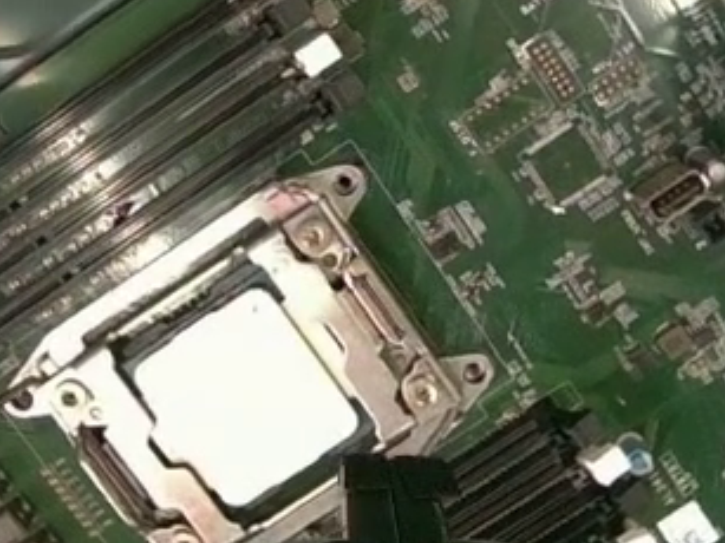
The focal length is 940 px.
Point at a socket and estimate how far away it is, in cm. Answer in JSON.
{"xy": [249, 376], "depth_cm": 22.1}
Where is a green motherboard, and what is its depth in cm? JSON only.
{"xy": [598, 199], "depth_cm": 22.5}
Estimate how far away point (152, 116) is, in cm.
21.9
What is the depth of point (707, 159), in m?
0.216
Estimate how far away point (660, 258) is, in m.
0.228
